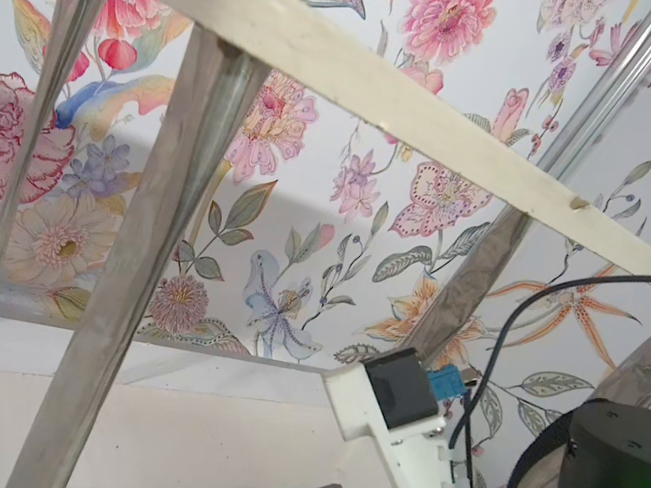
Prompt: Find the depth of the chrome leg located at (x=90, y=349). Round it.
Response: 17 cm.

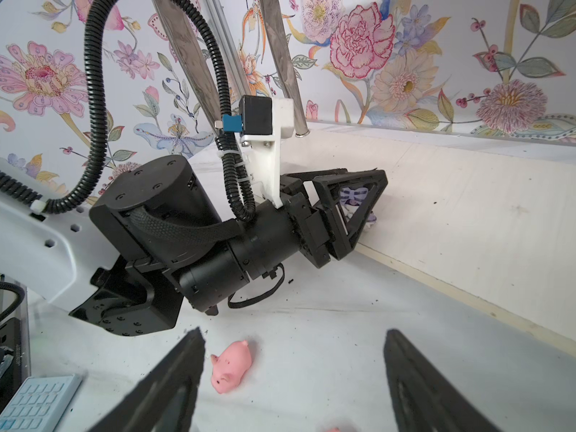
Prompt: Find the depth of the surface at (x=300, y=198). Round it.
Response: 19 cm.

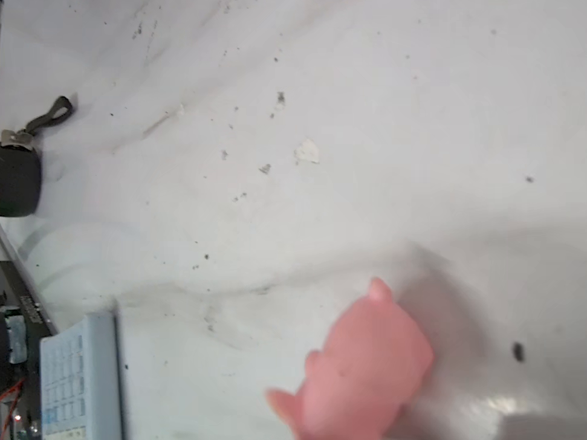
Prompt: Find the depth of the surface at (x=106, y=55). Round it.
Response: 29 cm.

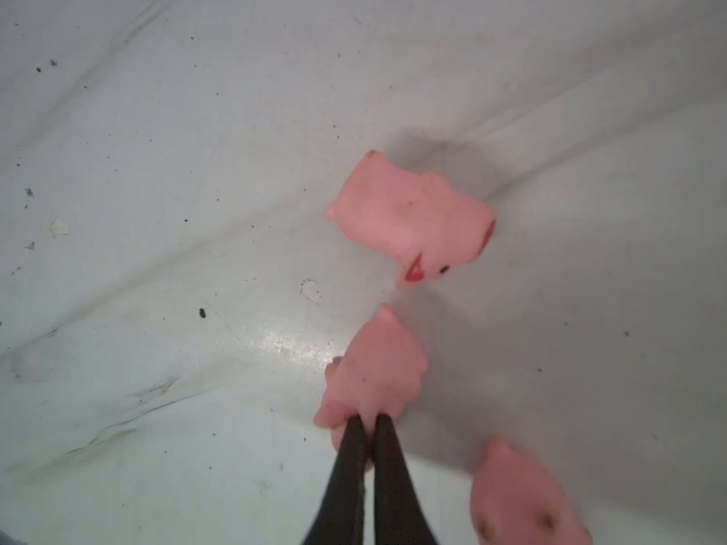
Prompt: Find the depth of the surface at (x=435, y=195). Round it.
Response: 8 cm.

